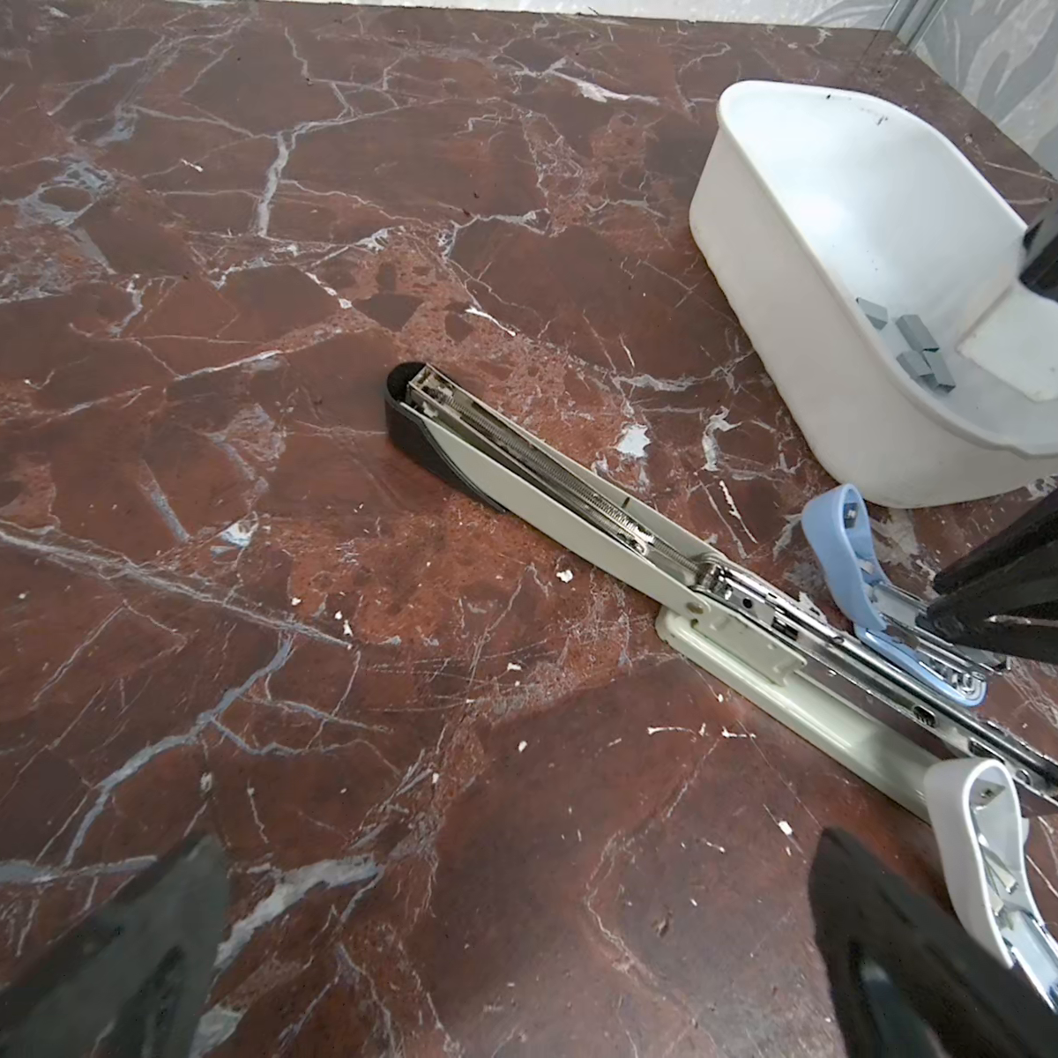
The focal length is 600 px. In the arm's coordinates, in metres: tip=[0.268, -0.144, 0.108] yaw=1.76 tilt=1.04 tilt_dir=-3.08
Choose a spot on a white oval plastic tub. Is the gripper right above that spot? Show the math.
White oval plastic tub: at (839, 207)
Where the gripper would land: (437, 896)
Offset right in the image: about 0.238 m
Offset up in the image: about 0.368 m
Image right, in the arm's axes = (cos(yaw), sin(yaw)) = (cos(1.76), sin(1.76)) = (-0.188, 0.982)
Image up, in the arm's axes = (-sin(yaw), cos(yaw)) = (-0.982, -0.188)
Move = offset right * image right + offset up * image up = 0.238 * (-0.188, 0.982) + 0.368 * (-0.982, -0.188) = (-0.406, 0.165) m
New position = tip + move = (0.268, -0.144) + (-0.406, 0.165) = (-0.138, 0.021) m
Length of the move = sqrt((-0.406)^2 + 0.165^2) = 0.438 m
Lined up (within 0.02 m)? 0.438 >= 0.02, so no
